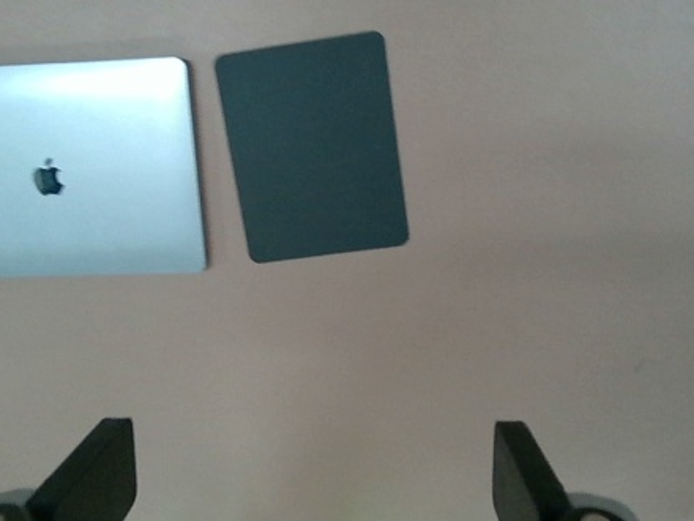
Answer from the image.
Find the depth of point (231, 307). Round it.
~0.65m
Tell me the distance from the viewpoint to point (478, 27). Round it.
~0.55m
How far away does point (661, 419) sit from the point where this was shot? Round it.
~0.66m
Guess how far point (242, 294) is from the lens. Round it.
~0.64m
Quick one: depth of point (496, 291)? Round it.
~0.63m
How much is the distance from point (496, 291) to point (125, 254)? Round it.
~0.38m
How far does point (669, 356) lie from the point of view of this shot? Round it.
~0.64m
